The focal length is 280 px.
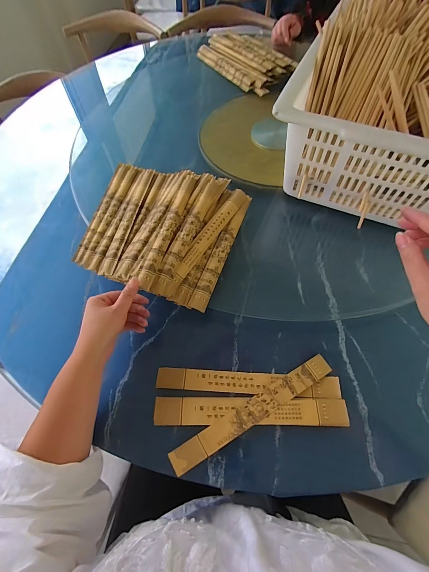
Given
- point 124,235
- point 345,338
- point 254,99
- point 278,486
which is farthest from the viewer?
point 254,99

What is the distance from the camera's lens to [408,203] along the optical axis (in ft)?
1.48

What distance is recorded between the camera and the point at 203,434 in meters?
0.37

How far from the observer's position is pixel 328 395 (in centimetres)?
39.6

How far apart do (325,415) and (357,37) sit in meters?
0.62

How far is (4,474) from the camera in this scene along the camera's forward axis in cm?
30.3

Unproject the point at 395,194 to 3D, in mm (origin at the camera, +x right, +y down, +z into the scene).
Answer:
(294, -149, 448)

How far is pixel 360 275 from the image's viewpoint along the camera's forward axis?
50.2 cm

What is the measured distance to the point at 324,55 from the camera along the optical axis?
18.91 inches

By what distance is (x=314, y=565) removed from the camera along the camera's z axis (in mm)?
241

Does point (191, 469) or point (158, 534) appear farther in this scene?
point (191, 469)

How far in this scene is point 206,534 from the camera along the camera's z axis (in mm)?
280

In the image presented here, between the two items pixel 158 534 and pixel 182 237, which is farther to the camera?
pixel 182 237

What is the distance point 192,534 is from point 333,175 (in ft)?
1.72

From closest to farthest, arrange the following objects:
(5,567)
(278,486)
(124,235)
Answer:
(5,567) < (278,486) < (124,235)

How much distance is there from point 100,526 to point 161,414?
0.454ft

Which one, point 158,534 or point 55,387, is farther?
point 55,387

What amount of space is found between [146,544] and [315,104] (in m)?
0.66

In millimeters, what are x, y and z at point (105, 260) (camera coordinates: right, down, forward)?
(-188, -44, 475)

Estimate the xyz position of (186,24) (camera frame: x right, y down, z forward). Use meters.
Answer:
(-0.139, -1.292, 1.369)

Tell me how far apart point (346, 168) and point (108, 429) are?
54.0 centimetres

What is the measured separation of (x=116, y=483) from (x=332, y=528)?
45.9 cm

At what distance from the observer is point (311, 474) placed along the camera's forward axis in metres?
0.36
